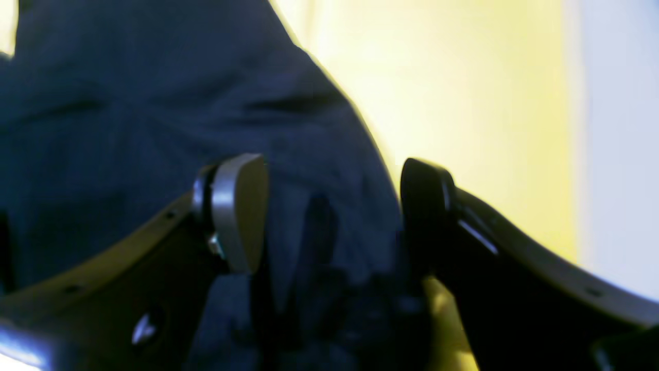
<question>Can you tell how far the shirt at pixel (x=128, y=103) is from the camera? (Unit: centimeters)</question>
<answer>Looking through the camera, the shirt at pixel (x=128, y=103) is about 20.2 cm away.</answer>
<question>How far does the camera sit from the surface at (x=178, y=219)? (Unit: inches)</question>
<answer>Relative to the camera, the surface at (x=178, y=219) sits at a depth of 3.0 in.</answer>
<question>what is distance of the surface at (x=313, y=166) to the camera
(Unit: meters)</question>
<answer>The surface at (x=313, y=166) appears at a camera distance of 0.195 m.</answer>
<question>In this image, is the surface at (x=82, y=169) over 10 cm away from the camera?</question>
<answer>yes</answer>
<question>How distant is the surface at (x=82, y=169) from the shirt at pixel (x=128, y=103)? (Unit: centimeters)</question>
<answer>The shirt at pixel (x=128, y=103) and the surface at (x=82, y=169) are 5.5 cm apart.</answer>
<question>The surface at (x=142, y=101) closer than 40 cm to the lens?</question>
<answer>yes</answer>
